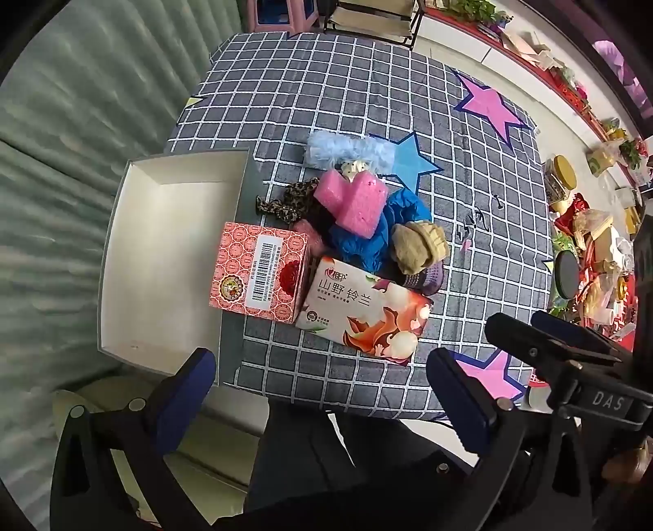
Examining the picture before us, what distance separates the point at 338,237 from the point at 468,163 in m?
0.304

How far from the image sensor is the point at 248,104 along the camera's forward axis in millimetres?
362

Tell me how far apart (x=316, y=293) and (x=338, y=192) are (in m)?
0.118

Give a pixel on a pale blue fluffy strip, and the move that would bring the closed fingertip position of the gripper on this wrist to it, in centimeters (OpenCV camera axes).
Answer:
(346, 152), offset (3.6, -21.2, 19.0)

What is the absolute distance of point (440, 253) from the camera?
0.273 metres

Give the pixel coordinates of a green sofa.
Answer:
(61,163)

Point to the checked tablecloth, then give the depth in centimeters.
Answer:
(327, 90), 36.7 centimeters

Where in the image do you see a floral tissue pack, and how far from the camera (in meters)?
(367, 314), 0.284 meters

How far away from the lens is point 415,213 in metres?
0.294

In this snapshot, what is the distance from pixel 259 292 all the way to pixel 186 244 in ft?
0.726

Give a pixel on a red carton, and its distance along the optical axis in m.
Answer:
[261,277], 0.202 m

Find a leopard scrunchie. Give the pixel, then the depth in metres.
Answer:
(289, 199), 0.318 metres

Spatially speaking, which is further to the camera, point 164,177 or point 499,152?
point 499,152

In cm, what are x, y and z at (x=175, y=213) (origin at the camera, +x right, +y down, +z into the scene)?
(-23.4, -10.6, 34.6)

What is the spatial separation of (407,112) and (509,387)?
548 millimetres

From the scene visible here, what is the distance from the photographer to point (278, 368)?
1.091 feet

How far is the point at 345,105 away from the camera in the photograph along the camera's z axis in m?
0.365

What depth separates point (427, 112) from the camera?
0.370 metres

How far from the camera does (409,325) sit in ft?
0.930

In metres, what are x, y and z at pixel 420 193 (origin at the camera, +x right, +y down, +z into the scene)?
(0.158, -0.136, 0.361)

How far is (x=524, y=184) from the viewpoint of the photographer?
14.36 inches

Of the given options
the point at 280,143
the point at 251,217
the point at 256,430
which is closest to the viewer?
the point at 251,217

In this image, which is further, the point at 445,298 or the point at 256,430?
the point at 256,430
